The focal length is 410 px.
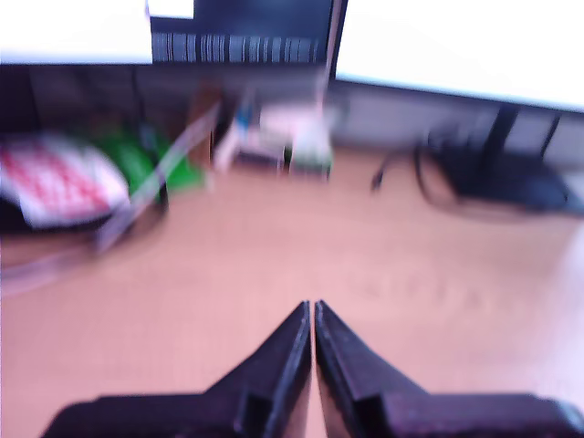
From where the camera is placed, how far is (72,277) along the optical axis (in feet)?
1.009

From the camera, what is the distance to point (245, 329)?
0.293 m

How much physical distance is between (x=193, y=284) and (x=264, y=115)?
0.228 metres

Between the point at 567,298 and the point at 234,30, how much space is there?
0.389 m

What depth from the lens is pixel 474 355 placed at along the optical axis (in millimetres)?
307

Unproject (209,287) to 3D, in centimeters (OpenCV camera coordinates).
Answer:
(-6.9, 5.0, 32.1)

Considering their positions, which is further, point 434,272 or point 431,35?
point 431,35

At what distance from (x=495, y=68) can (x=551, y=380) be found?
321 mm

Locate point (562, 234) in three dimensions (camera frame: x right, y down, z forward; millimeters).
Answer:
(299, 13, 470)

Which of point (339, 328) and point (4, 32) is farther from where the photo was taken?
point (4, 32)

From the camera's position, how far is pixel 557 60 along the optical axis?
0.446 meters

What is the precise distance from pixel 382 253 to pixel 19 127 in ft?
1.240

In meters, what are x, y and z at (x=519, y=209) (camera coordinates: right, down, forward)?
(0.270, -0.018, 0.506)

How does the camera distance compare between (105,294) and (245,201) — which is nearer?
(105,294)

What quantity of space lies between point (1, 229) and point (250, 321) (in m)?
0.202

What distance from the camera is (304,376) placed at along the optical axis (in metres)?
0.108

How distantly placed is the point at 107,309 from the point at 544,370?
1.040 ft

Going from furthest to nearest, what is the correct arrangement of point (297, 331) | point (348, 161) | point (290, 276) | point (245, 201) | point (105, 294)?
point (348, 161) → point (245, 201) → point (290, 276) → point (105, 294) → point (297, 331)

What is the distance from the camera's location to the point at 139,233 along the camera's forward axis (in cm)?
36.2

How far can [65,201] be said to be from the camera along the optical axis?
351 mm

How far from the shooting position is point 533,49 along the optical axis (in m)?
0.440

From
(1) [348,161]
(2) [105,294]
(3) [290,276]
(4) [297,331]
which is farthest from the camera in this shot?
(1) [348,161]

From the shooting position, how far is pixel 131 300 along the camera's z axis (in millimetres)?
298
